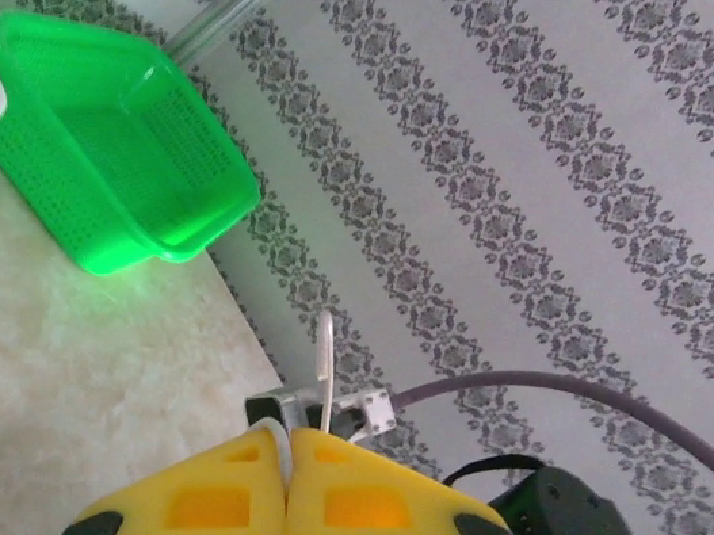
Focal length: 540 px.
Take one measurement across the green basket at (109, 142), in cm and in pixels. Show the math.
Real size: about 26.3 cm
Opposite edges: (7, 11), (195, 254)
Apparent size = sqrt((195 - 7)^2 + (254 - 11)^2) = 307 px
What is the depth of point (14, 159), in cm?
46.3
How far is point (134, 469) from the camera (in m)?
0.43
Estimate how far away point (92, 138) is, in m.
0.64
